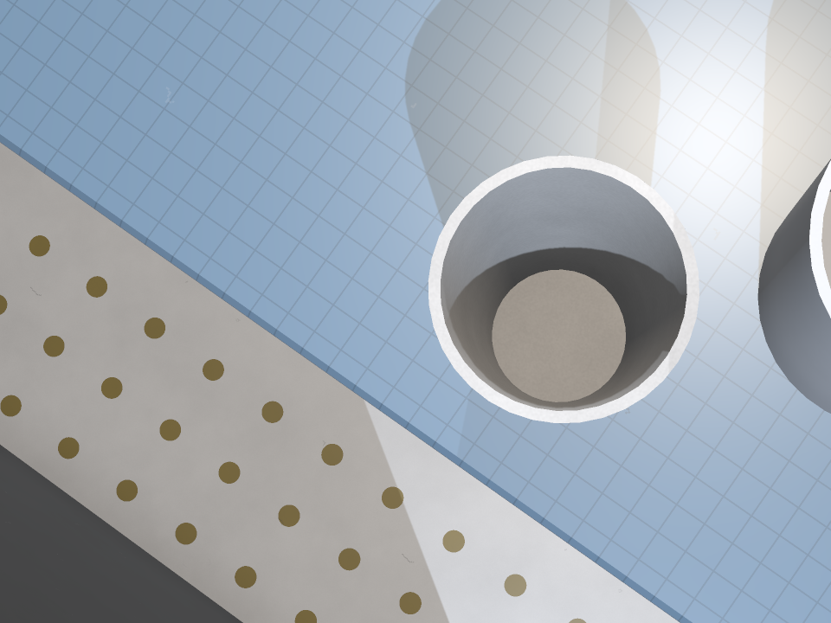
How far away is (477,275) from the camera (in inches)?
19.52

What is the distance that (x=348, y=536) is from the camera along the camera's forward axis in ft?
4.204

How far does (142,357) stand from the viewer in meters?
1.308

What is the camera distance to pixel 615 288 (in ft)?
1.760

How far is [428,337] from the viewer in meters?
0.552

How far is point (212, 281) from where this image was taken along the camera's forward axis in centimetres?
55.9

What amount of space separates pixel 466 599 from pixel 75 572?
1.086 ft

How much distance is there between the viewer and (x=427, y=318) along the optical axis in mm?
553

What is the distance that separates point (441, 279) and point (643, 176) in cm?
13.0

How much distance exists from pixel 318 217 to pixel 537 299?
0.073 meters

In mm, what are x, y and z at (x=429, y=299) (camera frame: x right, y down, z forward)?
(4, -3, 444)

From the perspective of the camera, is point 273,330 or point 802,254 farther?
point 273,330

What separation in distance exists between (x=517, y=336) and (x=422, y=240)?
0.042 m

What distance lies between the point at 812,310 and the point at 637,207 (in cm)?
5.2

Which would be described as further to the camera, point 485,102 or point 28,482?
point 28,482

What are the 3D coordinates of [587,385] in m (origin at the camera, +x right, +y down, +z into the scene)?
(0.052, 0.022, 0.543)

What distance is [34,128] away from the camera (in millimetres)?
569

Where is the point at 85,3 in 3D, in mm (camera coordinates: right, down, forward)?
(-105, -98, 573)

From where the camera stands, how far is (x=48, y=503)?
1.206 meters

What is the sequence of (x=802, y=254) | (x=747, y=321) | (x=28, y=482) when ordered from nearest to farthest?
(x=802, y=254), (x=747, y=321), (x=28, y=482)

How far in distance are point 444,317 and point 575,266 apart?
107 mm

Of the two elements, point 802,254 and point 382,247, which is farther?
point 382,247

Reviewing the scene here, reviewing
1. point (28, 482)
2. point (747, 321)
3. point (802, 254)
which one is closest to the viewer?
point (802, 254)
